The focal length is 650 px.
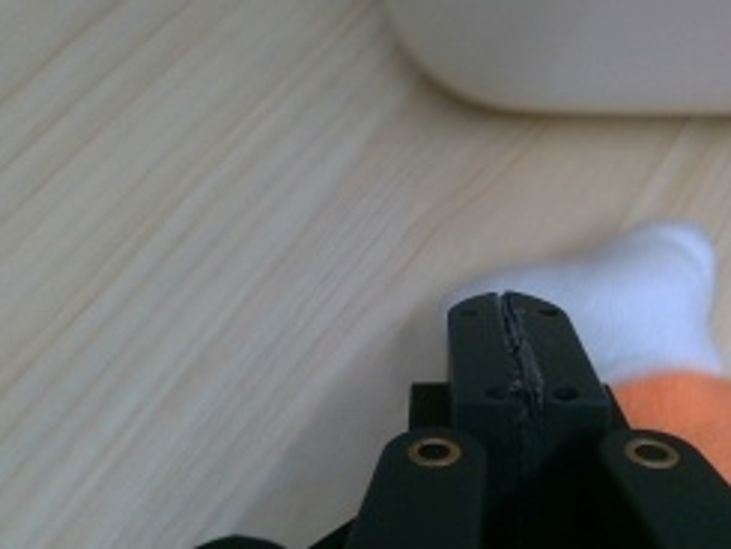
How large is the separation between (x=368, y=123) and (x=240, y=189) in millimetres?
34

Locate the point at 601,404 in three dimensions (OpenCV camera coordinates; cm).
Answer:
(2.9, 1.6, 7.6)

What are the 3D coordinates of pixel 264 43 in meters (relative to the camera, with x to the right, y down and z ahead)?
(-0.025, -0.058, 0.169)

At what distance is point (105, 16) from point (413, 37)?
0.282ft

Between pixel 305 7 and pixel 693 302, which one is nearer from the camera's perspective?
pixel 693 302

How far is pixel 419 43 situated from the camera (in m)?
0.14

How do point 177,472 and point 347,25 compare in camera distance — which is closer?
point 177,472

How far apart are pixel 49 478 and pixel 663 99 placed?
0.489ft

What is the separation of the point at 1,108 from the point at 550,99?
0.13 m

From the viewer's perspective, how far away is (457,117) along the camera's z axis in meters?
0.15

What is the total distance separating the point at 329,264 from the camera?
0.473ft

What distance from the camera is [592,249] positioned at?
0.14 meters

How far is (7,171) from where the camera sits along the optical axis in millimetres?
161

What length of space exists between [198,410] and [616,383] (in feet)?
0.27

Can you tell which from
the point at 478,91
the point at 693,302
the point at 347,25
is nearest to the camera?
the point at 693,302

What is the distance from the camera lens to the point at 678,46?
0.12 metres

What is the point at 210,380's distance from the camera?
137 millimetres

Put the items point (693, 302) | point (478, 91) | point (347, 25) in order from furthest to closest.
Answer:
point (347, 25)
point (478, 91)
point (693, 302)

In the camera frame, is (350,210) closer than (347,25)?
Yes

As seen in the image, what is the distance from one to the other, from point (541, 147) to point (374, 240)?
0.150 ft

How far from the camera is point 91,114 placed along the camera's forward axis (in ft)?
0.54

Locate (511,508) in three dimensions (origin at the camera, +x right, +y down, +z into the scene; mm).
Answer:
(18, 29, 78)

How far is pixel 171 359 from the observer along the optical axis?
5.49 inches
